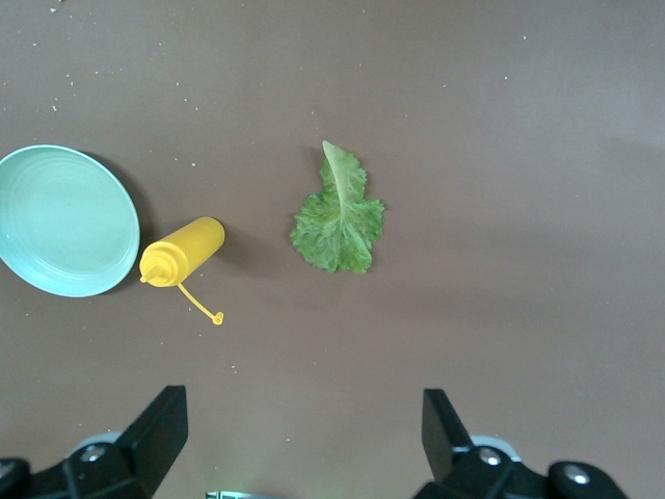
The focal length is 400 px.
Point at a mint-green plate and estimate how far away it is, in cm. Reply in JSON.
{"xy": [68, 213], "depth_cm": 52.5}
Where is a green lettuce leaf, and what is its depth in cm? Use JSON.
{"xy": [338, 229], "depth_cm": 51.0}
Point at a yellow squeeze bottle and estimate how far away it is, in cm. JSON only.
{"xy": [177, 255], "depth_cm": 39.8}
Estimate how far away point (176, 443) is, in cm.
14.1
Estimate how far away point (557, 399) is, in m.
0.602
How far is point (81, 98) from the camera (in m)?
0.487
